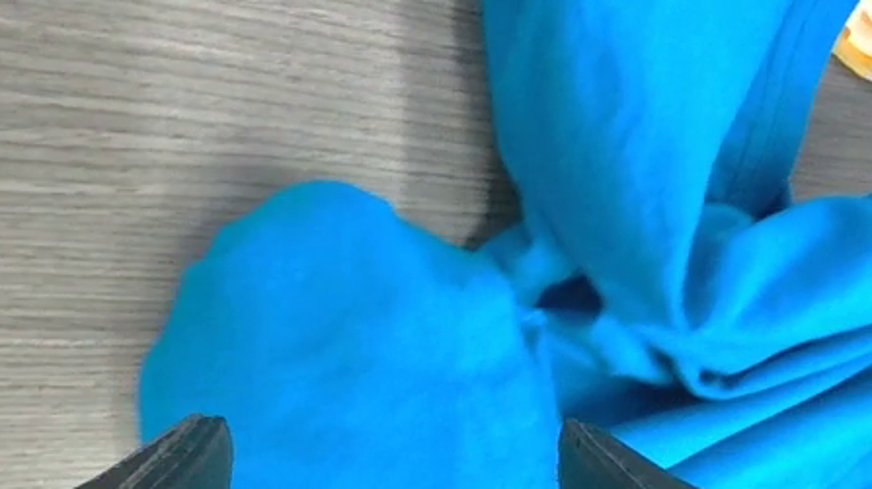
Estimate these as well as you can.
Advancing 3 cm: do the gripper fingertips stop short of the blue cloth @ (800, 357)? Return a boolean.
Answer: true
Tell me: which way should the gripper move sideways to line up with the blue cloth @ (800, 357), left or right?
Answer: right
